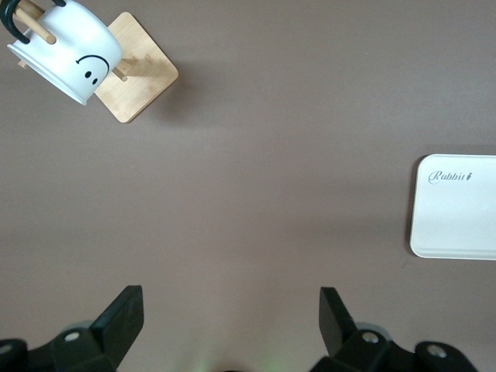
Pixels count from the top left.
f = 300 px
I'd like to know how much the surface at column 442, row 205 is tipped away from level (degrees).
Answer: 1 deg
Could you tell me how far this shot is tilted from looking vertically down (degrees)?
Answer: 8 deg
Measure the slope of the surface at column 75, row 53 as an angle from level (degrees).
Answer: 41 deg
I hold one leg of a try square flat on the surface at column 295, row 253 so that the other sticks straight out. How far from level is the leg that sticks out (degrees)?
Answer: 90 deg
